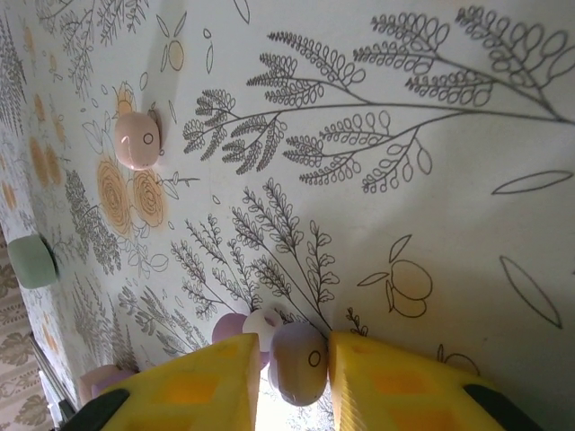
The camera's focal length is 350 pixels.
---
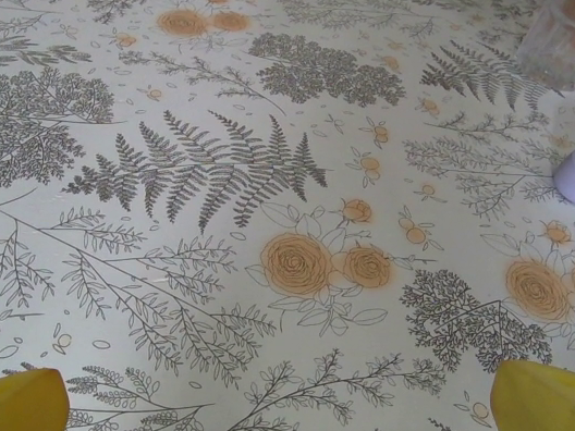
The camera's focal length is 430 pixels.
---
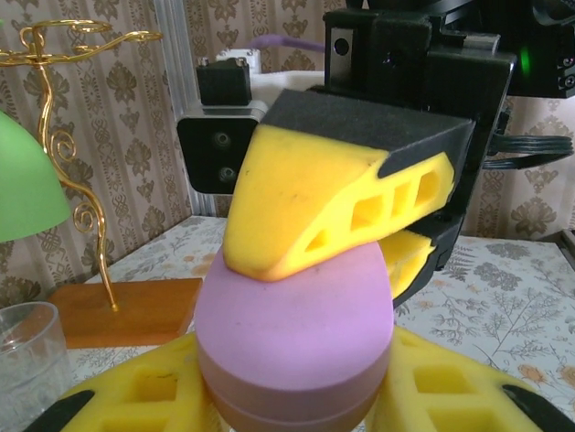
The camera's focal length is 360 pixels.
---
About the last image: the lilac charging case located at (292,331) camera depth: 2.5 inches
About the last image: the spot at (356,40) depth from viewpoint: 4.9 inches
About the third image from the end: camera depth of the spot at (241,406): 2.5 inches
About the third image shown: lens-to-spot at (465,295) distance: 18.0 inches
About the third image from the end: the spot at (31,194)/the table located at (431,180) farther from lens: The spot at (31,194)
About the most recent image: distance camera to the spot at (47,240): 20.8 inches
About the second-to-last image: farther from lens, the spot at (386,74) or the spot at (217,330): The spot at (386,74)
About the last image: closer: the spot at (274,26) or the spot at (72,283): The spot at (72,283)
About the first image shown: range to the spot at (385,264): 3.1 inches
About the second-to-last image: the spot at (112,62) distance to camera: 12.1 inches
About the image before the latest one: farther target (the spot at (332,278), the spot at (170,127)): The spot at (170,127)
